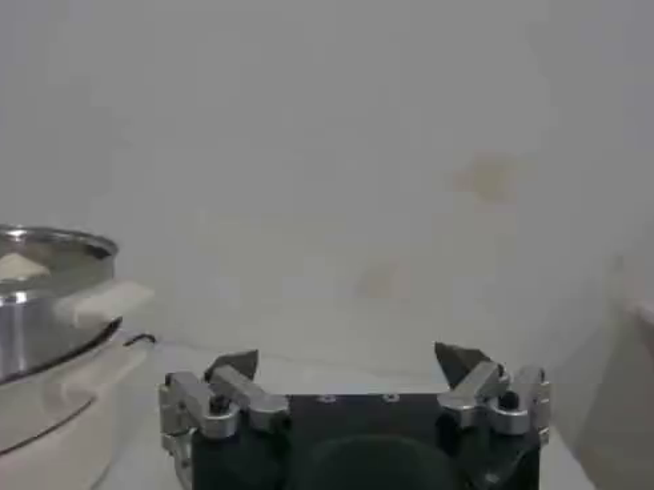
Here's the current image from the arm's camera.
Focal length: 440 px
<question>Please give distance of the spot at pixel column 338, row 171 from the spot at pixel column 72, row 410. Give it in millimetres. Just the number.</question>
<answer>461</answer>
<question>Depth-wise, the spot at pixel column 72, row 410 or the spot at pixel column 425, row 164: which comes first?</question>
<answer>spot at pixel column 72, row 410</answer>
<question>Say how far the spot at pixel column 99, row 45 is from the spot at pixel column 506, row 29. Give it in millimetres. Just the number.</question>
<answer>621</answer>
<question>Work out how far the spot at pixel column 469, row 81 is from the camera's viewpoint. Give it in millimetres. Just the number.</question>
<answer>625</answer>
<question>What depth does the camera see the spot at pixel column 512, row 448 at in millimetres? Just the number.</question>
<answer>116</answer>
<question>Not the pixel distance, the real one: how far is the spot at pixel column 469, row 81 from the spot at pixel column 425, row 164 in millimetres? Just the number.</question>
<answer>131</answer>
<question>Give me the range from the camera to the spot at pixel column 338, row 171. Give it in millimetres. Just the number.</question>
<answer>669</answer>
